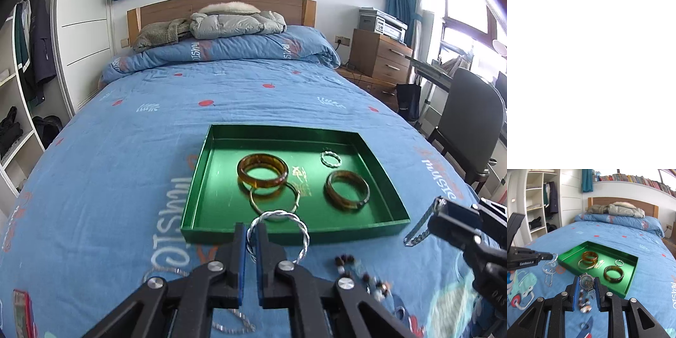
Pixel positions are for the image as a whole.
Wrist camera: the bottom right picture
Point column 586, row 312 sits 162 mm from the camera.
The silver watch @ column 586, row 282 sits 109 mm from the camera.
Point column 573, row 325 sits 130 mm from the camera.
Point column 572, row 254 sits 389 mm from the camera.
Point column 585, row 233 sits 682 mm from the camera.
